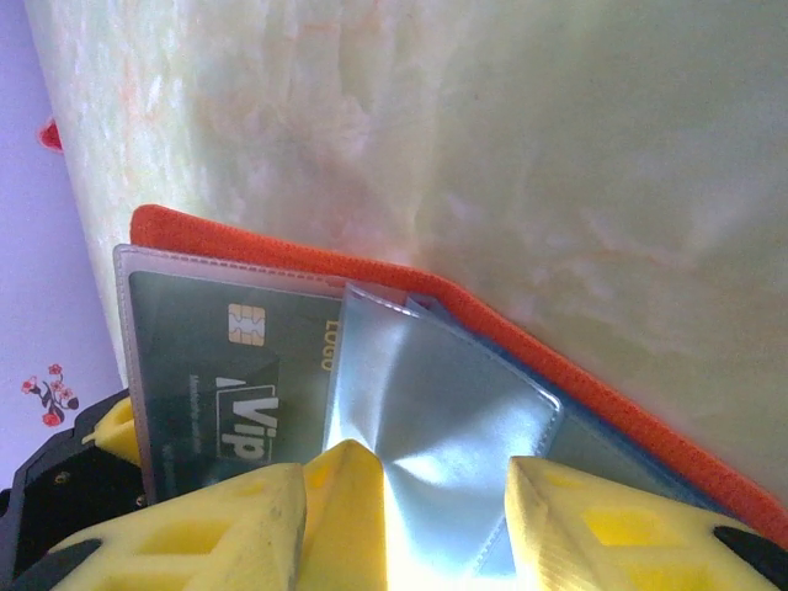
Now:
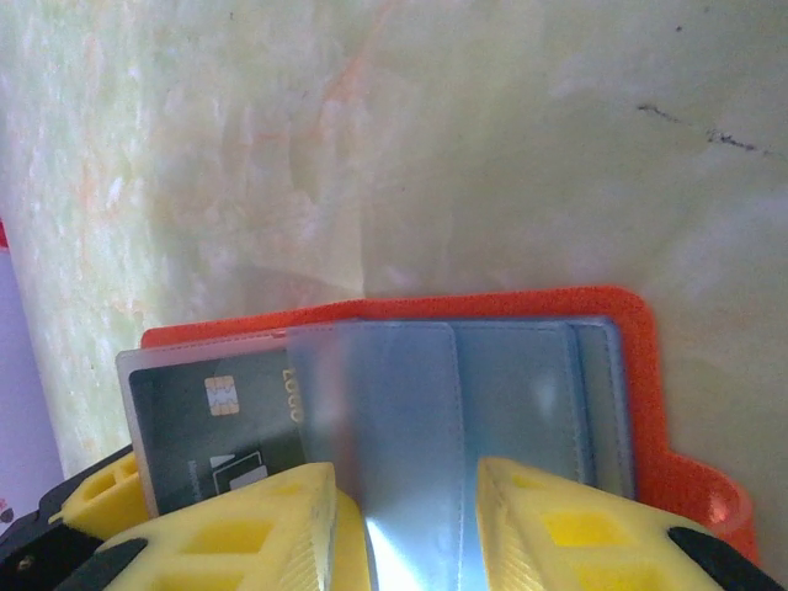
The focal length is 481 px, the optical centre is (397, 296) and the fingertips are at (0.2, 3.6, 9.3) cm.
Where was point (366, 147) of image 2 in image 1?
[433, 41]
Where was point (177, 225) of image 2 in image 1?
[217, 133]
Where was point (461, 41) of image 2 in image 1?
out of view
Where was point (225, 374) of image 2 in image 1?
[256, 306]
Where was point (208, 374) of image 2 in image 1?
[235, 300]
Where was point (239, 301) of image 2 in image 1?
[278, 221]
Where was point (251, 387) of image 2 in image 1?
[284, 326]
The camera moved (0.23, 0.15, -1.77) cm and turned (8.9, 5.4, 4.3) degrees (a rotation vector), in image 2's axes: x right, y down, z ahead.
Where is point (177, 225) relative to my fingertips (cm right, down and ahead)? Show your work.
Match in image 1: (217, 133)
Lens distortion: small
Corrected for the turn = (217, 133) rotated by (-8.9, -5.4, -4.3) degrees = (162, 223)
Shift in x = 162 - 177 = -15 px
Pixels from centre = 162 - 397 = -235 px
Depth = (focal length * move right - pixels from centre * move ahead) / shift = (481 * 0.23 - (-235) * (-1.77)) / (-15) = (110.63 - 415.95) / (-15) = -305.32 / (-15) = 20.4 cm
Right of the camera = (x - centre x) * depth / focal length = (177 - 397) * 20.4 / 481 = -9.3 cm
Down from the camera = (y - centre y) * depth / focal length = (225 - 296) * 20.4 / 481 = -3.0 cm
Offset = (right, down, depth) - fingertips = (-9.3, -3.0, 20.4) - (0.2, 3.6, 9.3) = (-9.5, -6.6, 11.1) cm
Between the fingers? no
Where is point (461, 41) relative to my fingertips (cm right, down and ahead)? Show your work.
Match in image 1: out of view, so can't triangulate
Depth: about 9.7 cm
Right of the camera = (x - centre x) * depth / focal length = (461 - 397) * 9.7 / 481 = 1.3 cm
Down from the camera = (y - centre y) * depth / focal length = (41 - 296) * 9.7 / 481 = -5.1 cm
Offset = (right, down, depth) - fingertips = (1.3, -5.1, 9.7) - (0.2, 3.6, 9.3) = (1.1, -8.7, 0.4) cm
Between the fingers? no
